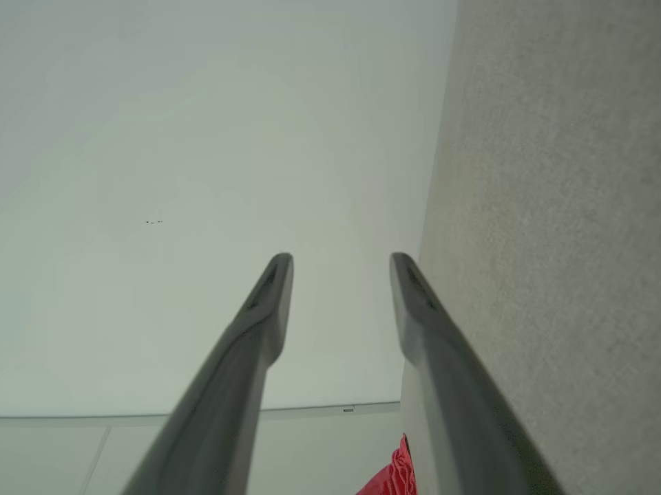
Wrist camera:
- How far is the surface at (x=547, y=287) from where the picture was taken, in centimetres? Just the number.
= 18.9
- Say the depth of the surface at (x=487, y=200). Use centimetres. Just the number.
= 25.3
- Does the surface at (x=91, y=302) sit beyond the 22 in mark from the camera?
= Yes.
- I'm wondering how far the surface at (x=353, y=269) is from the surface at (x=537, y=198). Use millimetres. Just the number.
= 600
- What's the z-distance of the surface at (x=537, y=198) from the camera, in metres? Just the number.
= 0.194
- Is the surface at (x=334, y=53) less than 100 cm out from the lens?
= Yes.
